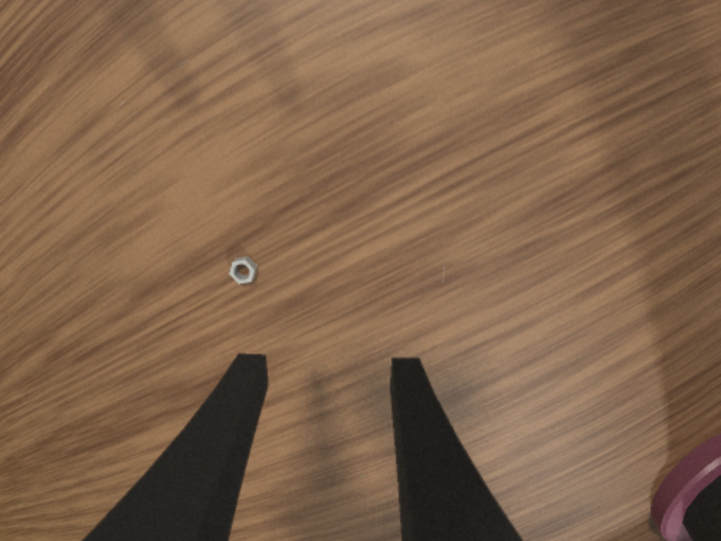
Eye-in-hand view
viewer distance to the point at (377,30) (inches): 6.1
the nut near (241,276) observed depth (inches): 7.3
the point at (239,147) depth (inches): 6.7
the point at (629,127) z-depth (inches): 6.4
